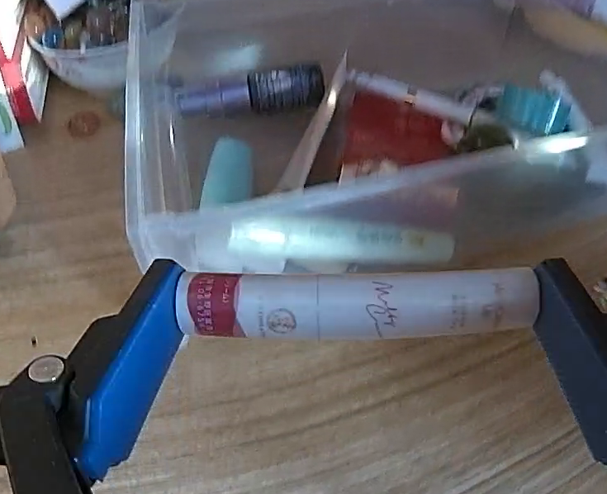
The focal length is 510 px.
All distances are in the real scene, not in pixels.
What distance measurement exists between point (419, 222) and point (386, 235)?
1.4 cm

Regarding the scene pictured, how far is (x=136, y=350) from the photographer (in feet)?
0.303

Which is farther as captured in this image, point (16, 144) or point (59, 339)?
point (16, 144)

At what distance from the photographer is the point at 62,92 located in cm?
31.4

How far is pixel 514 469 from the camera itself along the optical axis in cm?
17.5

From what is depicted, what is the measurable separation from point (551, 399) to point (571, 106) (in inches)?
6.39

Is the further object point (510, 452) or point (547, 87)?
point (547, 87)

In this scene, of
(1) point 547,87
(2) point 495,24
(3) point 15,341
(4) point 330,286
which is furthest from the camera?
(2) point 495,24

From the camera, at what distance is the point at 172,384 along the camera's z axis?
20.0 cm

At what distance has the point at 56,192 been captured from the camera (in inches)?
10.32

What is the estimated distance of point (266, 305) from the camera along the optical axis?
0.367ft

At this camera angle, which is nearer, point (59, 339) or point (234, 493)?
point (234, 493)

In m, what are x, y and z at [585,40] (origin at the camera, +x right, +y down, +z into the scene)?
(0.167, -0.116, 0.249)

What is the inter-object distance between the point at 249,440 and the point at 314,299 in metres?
0.102

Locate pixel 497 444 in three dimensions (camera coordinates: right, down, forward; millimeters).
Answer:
(73, 83, 183)

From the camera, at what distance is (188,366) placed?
206mm

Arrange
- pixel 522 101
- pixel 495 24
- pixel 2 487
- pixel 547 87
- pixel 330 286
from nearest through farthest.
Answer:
pixel 330 286 → pixel 2 487 → pixel 522 101 → pixel 547 87 → pixel 495 24

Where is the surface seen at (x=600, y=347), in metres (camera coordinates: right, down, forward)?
(0.051, 0.020, 0.078)

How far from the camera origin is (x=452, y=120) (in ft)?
0.894

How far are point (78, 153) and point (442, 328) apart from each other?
249 mm

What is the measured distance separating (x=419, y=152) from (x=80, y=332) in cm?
18.3

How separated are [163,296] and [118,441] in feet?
0.116

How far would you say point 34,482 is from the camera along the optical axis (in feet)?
0.190
